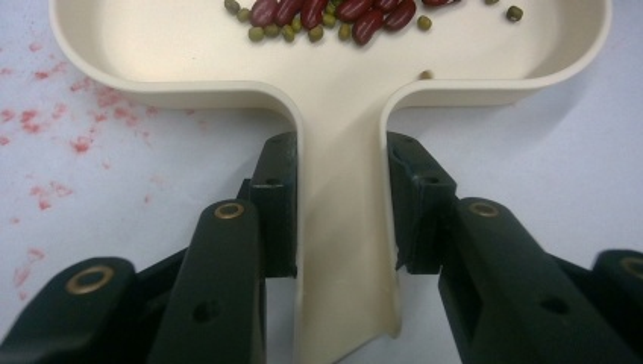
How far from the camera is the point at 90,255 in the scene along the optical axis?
10.3 cm

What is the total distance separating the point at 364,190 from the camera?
102 millimetres

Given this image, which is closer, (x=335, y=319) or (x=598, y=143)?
(x=335, y=319)

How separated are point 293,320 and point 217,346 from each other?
54 mm

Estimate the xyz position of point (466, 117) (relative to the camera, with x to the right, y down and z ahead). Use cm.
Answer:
(5.1, -2.3, 11.7)

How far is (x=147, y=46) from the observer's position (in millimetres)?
109

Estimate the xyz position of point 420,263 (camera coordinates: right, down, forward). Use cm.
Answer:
(2.4, 1.9, 7.8)

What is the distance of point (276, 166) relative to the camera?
0.261 feet

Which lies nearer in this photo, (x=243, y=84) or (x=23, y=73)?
(x=243, y=84)

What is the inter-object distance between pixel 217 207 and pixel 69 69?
9.2cm

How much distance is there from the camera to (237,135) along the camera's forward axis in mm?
110

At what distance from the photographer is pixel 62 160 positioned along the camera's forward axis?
10.8cm

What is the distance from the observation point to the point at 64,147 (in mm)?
109

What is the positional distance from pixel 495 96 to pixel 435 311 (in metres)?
0.066

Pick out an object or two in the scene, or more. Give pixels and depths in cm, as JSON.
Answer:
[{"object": "dustpan", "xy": [345, 228], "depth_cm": 9.9}]

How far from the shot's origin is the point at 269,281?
0.306 ft

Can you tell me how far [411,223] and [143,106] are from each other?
0.097 m
